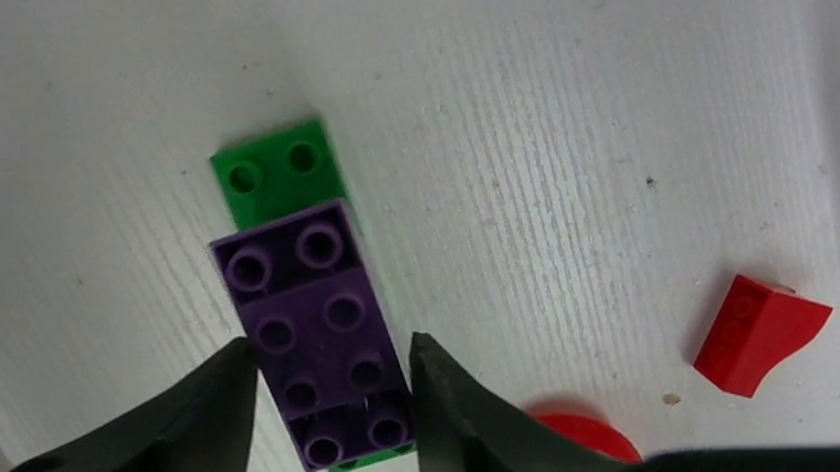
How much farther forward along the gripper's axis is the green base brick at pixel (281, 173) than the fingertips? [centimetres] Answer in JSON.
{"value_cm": 3.8}
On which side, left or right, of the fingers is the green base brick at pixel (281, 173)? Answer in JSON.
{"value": "left"}
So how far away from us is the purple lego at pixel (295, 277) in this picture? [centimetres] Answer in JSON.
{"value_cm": 13.2}
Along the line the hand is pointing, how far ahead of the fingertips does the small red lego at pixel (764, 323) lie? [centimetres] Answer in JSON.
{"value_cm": 1.2}
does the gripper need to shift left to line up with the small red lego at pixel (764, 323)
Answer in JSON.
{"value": false}
